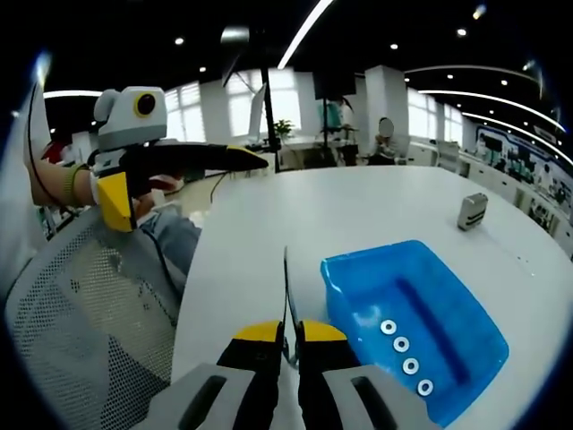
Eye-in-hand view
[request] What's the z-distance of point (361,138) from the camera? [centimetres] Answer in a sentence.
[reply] From where the picture was taken, point (361,138) is about 391.9 centimetres away.
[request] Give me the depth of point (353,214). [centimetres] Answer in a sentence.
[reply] In camera coordinates, point (353,214) has a depth of 34.9 centimetres.
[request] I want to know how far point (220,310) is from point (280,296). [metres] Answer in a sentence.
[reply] The distance separating point (220,310) and point (280,296) is roughly 0.068 metres.
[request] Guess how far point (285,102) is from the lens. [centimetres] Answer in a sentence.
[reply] Point (285,102) has a depth from the camera of 346.4 centimetres.
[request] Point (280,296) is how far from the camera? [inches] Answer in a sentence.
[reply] From the lens, point (280,296) is about 7.7 inches away.
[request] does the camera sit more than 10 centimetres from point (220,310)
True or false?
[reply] true
